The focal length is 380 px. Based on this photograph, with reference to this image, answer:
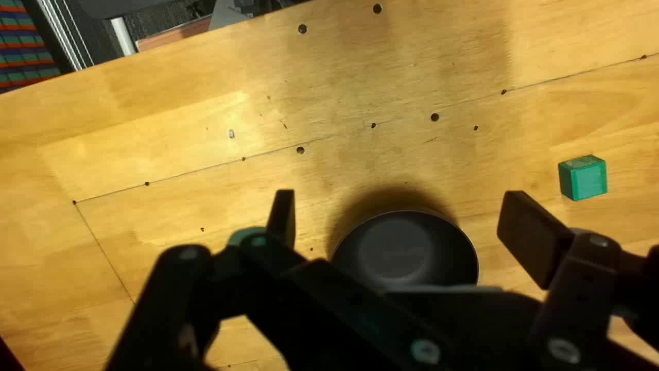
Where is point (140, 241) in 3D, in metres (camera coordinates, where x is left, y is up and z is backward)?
(0.242, -0.068, -0.477)

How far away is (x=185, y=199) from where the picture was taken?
0.46 meters

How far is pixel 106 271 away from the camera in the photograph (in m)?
0.49

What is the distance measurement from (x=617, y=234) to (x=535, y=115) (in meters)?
0.19

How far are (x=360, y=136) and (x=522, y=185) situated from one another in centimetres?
19.7

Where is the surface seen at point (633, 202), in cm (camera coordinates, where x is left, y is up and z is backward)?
(-35.1, -1.7, -44.0)

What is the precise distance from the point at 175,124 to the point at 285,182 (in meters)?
0.14

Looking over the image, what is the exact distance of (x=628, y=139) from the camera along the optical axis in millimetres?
418

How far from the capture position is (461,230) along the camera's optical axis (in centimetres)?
41.6

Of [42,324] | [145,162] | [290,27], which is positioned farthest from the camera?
[42,324]

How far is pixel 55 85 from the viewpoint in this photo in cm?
40.9

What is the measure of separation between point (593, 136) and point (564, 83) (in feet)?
0.23

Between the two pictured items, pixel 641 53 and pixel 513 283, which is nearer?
pixel 641 53

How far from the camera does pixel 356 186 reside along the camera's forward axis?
1.455 ft

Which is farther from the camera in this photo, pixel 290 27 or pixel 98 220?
pixel 98 220

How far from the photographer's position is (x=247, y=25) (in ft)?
1.26

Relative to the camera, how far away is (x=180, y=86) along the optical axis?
406mm

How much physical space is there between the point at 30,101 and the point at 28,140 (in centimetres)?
4.6

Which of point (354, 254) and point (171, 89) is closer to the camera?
point (171, 89)

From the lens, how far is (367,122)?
41.6 centimetres

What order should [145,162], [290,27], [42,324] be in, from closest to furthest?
1. [290,27]
2. [145,162]
3. [42,324]

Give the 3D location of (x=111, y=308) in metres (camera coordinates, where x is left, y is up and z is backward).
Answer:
(0.300, -0.166, -0.515)

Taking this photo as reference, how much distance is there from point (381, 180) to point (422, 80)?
0.12m
